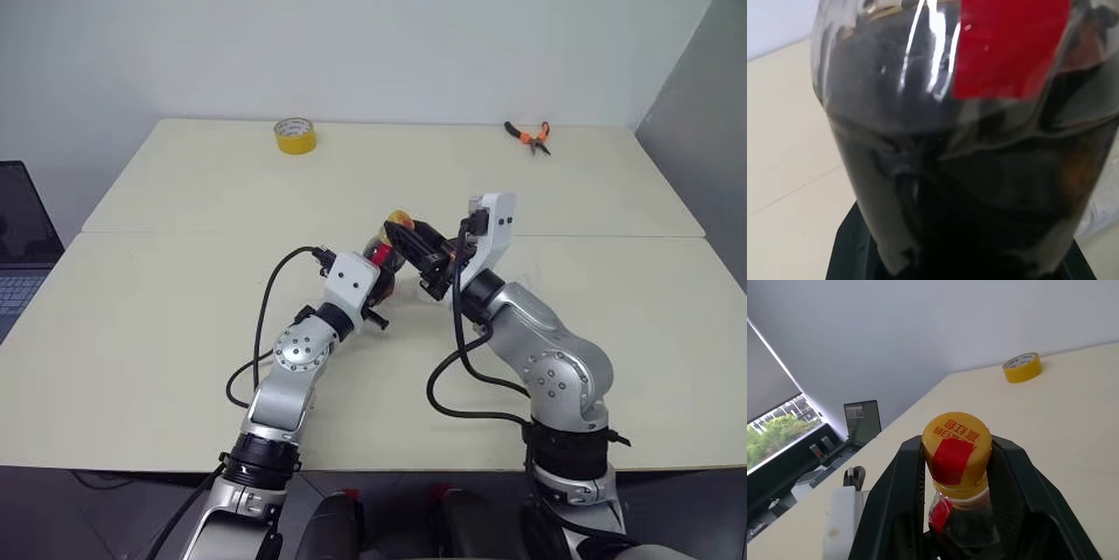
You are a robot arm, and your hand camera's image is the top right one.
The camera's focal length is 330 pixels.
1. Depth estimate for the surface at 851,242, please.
~7 cm
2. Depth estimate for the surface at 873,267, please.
~6 cm
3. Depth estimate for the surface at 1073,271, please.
~7 cm
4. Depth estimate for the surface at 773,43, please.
~51 cm
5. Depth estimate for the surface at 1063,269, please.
~7 cm
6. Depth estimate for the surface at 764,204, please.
~23 cm
